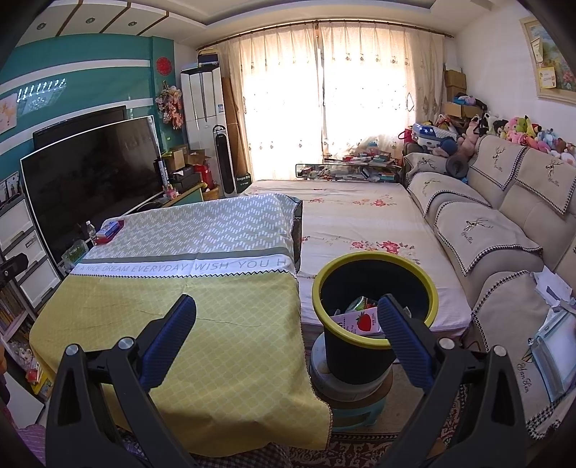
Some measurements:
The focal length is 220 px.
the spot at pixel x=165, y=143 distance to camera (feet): 7.2
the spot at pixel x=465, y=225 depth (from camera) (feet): 2.9
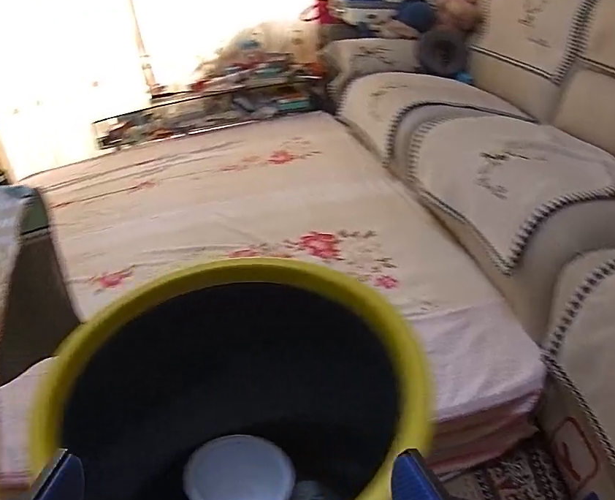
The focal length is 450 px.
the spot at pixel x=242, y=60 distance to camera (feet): 8.3
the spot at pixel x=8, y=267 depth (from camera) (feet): 1.2
